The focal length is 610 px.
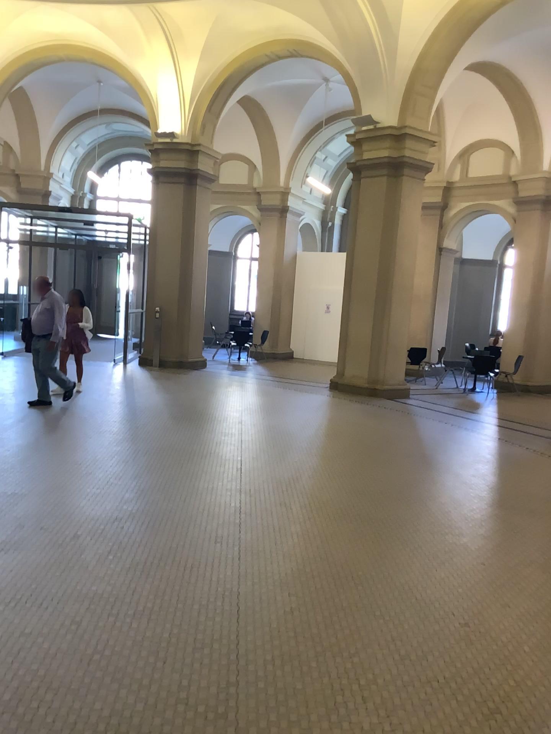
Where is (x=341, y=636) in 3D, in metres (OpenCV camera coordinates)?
(0.32, 1.33, 2.92)

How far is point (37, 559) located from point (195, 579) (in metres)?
0.94

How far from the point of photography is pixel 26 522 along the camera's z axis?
4055 mm

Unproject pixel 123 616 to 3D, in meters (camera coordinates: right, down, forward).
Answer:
(-0.74, 1.26, 2.97)

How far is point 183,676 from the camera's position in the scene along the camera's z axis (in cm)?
254

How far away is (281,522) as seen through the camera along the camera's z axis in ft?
14.3

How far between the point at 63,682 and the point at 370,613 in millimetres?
1515

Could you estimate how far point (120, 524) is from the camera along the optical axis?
4129mm

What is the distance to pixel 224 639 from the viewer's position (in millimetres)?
2838

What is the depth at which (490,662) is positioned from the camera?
281 cm

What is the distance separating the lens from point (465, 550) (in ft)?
13.4

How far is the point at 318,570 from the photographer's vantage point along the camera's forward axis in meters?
3.62

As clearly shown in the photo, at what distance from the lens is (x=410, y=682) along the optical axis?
261 centimetres

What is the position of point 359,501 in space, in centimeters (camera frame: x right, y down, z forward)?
(67, 114, 489)
